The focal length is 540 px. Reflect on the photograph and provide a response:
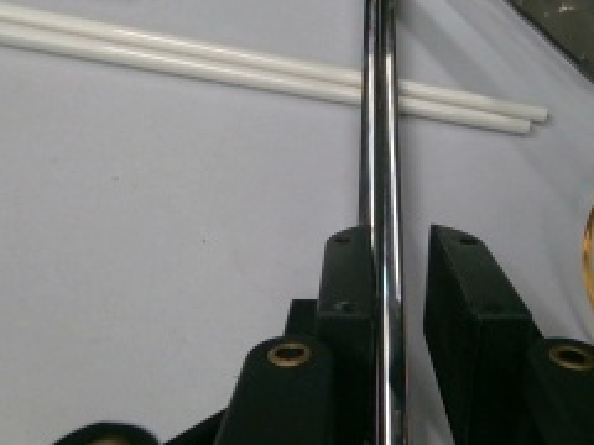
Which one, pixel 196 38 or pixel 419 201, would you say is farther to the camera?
pixel 196 38

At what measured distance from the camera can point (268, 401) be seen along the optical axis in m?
0.061

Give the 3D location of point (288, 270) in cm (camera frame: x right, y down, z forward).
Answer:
(-0.2, 1.3, 14.0)

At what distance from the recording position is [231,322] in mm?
137

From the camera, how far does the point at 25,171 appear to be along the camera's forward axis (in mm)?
170

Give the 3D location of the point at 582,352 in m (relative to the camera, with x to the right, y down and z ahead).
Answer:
(0.037, 0.017, 0.066)

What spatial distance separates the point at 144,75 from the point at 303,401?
0.145 m

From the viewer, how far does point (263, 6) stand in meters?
0.182

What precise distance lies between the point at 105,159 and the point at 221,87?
41 millimetres

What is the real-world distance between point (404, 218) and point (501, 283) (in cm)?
5.4

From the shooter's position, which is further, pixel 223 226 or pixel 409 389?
pixel 223 226

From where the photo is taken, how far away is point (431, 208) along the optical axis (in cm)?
13.7

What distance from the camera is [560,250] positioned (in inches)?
5.03

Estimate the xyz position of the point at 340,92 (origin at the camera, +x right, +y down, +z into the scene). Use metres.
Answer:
(0.013, -0.038, 0.158)

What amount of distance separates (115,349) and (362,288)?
8.4 centimetres

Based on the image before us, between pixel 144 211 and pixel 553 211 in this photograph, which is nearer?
pixel 553 211

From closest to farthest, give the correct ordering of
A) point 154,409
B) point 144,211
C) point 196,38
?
point 154,409
point 144,211
point 196,38

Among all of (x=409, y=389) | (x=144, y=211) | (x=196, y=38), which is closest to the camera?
(x=409, y=389)

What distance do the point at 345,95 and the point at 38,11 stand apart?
11.6cm

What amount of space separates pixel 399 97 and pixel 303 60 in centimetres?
3.3

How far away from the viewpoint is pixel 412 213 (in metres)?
0.134

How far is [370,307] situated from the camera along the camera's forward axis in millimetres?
75

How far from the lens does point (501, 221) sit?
0.440ft
